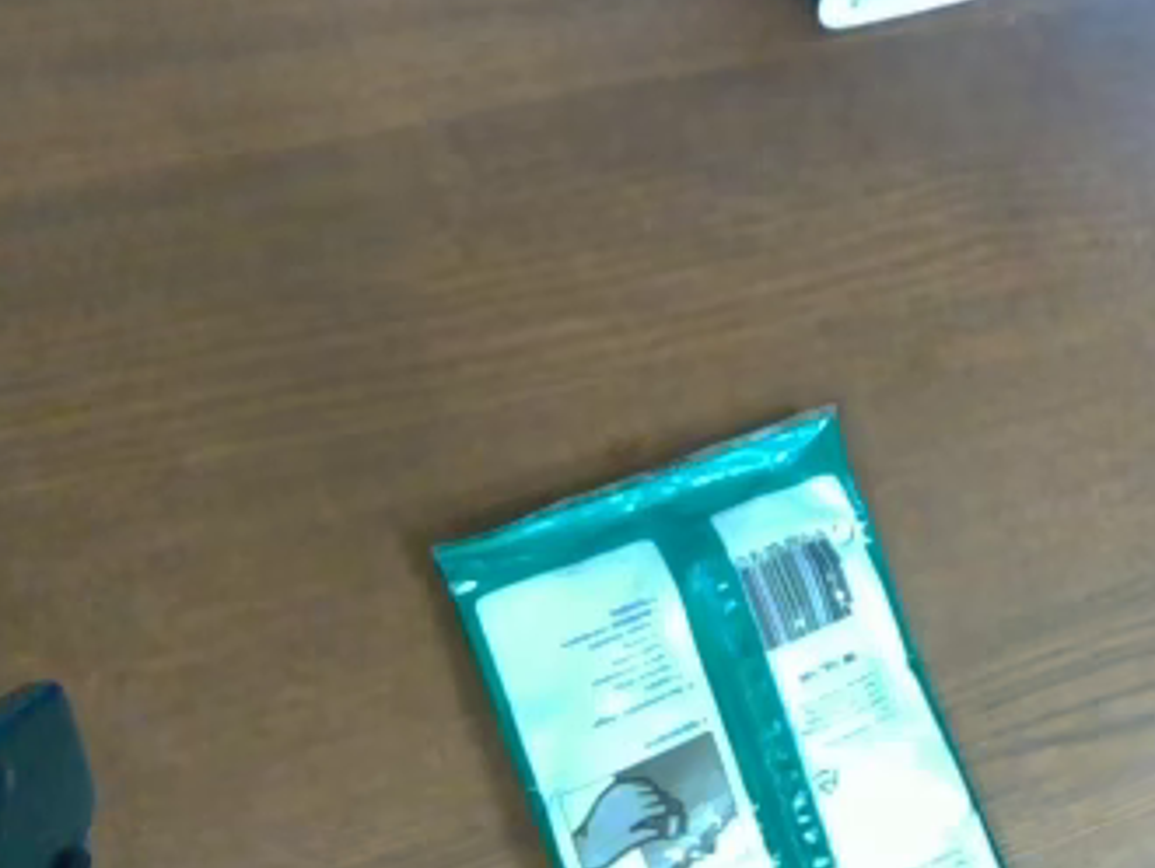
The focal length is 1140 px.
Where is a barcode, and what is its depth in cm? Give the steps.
Location: (796, 579)
Edge pixels: (749, 605), (841, 571)
Apparent span = sqrt((841 - 749)^2 + (605 - 571)^2) = 98 px
Physical span ≈ 3.3 cm
Distance from the camera = focal length * physical span / apparent span = 1140 * 3.3 / 98 = 38.4 cm
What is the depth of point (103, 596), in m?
0.345
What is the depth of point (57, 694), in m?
0.093
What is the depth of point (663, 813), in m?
0.337
